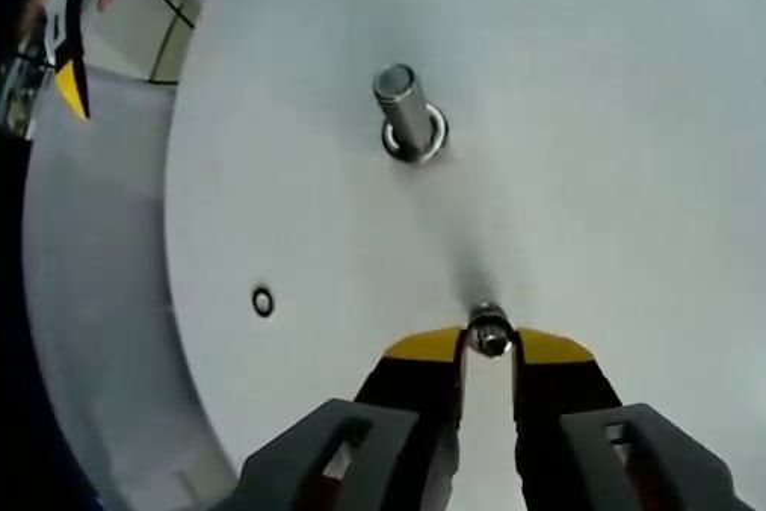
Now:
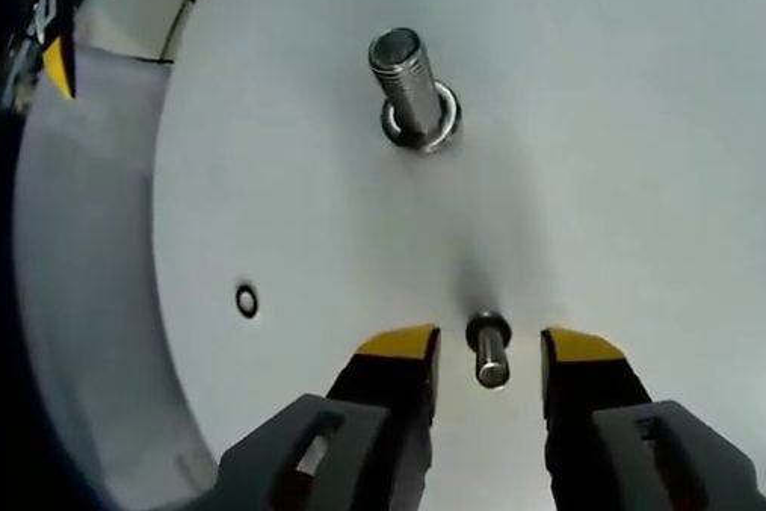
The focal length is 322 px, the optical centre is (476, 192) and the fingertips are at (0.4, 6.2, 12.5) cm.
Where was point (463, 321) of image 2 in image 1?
[465, 318]
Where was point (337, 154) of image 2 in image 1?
[341, 168]
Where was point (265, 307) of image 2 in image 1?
[281, 308]
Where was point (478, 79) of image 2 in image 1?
[462, 98]
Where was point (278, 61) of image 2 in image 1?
[281, 83]
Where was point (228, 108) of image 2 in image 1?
[235, 126]
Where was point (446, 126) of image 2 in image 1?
[437, 141]
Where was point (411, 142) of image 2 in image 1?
[407, 156]
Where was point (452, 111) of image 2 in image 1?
[441, 127]
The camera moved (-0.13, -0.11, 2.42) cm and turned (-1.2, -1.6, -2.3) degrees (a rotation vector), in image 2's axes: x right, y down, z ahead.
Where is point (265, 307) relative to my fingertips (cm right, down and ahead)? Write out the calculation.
Same point in image 1: (281, 308)
Lens distortion: too large to triangulate
Depth: about 13.9 cm
Right of the camera: about -11.5 cm
Down from the camera: about 6.3 cm
From the fingertips = (right, down, depth) - fingertips = (-11.5, 6.3, 13.9) - (0.4, 6.2, 12.5) = (-11.9, 0.1, 1.4) cm
Would the fingertips close on that exact spot? no
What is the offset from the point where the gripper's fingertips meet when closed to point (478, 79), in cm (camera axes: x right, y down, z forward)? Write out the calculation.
Same point in image 1: (462, 98)
Lens distortion: too large to triangulate
Depth: about 16.3 cm
Right of the camera: about 0.1 cm
Down from the camera: about -6.0 cm
From the fingertips = (right, down, depth) - fingertips = (0.1, -6.0, 16.3) - (0.4, 6.2, 12.5) = (-0.3, -12.2, 3.8) cm
Would the fingertips close on that exact spot? no
